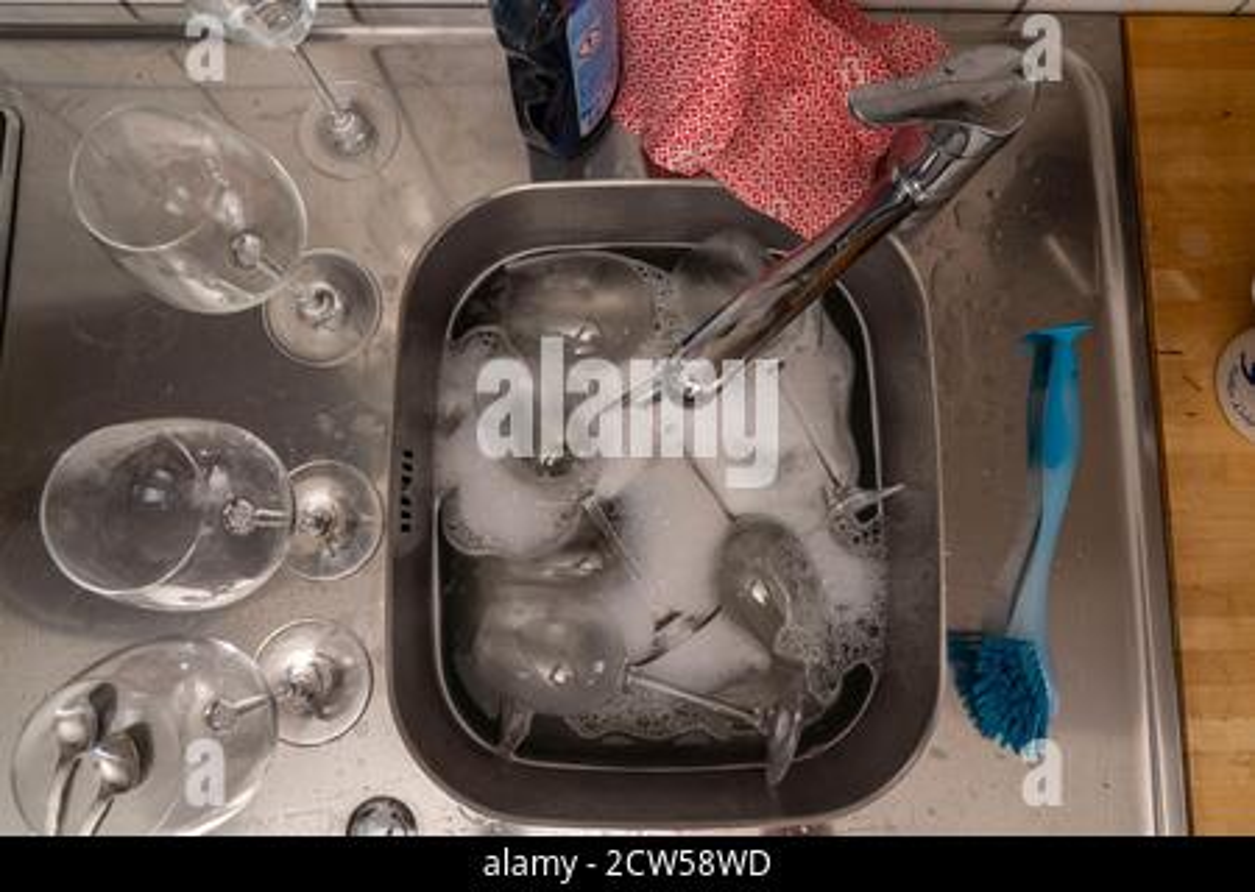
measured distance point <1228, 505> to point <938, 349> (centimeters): 20.2
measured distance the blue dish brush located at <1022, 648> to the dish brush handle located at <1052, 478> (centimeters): 10.9
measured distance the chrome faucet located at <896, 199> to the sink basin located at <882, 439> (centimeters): 24.7
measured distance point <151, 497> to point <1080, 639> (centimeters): 56.8
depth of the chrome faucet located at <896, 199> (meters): 0.818
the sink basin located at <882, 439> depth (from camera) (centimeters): 102.9
